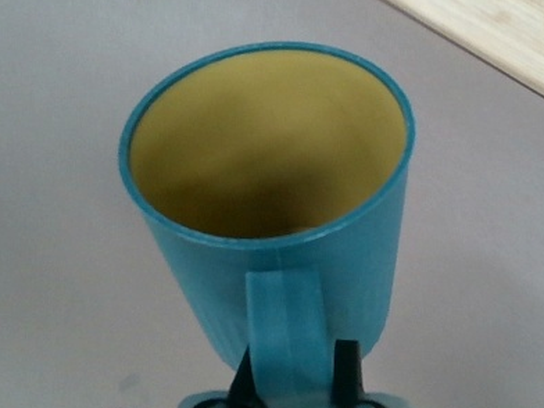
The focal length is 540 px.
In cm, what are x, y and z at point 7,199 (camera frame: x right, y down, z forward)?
(-22.0, -0.5, 47.9)

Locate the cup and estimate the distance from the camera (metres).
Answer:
[269,183], 0.199 metres

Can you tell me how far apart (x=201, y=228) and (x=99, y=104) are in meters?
0.300

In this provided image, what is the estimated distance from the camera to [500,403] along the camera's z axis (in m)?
0.368

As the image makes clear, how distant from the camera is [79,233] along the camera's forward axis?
1.508 feet

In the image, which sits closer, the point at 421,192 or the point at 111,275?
the point at 421,192

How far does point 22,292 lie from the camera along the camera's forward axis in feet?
1.549

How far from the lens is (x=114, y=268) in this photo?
45.0 centimetres

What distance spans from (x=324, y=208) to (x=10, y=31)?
0.400 meters

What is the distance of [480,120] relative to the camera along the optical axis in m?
0.376

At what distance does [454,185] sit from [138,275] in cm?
25.7

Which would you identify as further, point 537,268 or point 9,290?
point 9,290

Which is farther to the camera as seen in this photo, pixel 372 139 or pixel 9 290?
pixel 9 290

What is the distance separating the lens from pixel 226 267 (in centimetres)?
13.6

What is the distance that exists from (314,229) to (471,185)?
283 mm

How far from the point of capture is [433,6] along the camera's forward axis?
37.1cm

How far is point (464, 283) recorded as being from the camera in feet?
1.236

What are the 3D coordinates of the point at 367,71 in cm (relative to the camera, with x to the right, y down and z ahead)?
(2.8, -4.0, 15.8)
